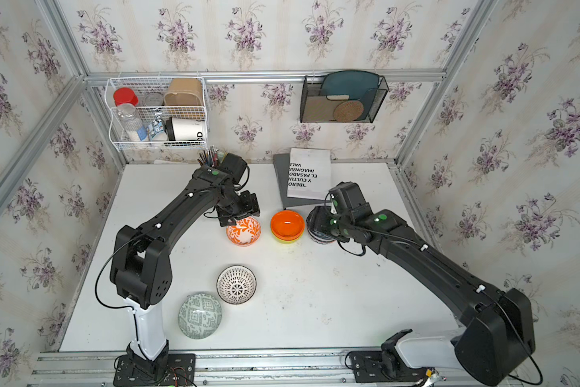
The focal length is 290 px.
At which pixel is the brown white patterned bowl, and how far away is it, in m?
(236, 284), 0.877 m
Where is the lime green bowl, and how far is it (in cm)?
(283, 242), 97.7 cm
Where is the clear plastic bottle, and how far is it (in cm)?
(129, 118), 86.8 cm
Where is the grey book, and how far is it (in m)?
(282, 162), 1.252 m
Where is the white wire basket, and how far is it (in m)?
(147, 113), 0.955 m
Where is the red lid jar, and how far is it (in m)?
(122, 95), 0.927 m
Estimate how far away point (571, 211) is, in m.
0.622
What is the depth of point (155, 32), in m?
0.881
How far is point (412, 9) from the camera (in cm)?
84.6
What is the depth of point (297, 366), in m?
0.762
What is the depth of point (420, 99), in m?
1.052
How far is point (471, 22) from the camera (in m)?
0.847
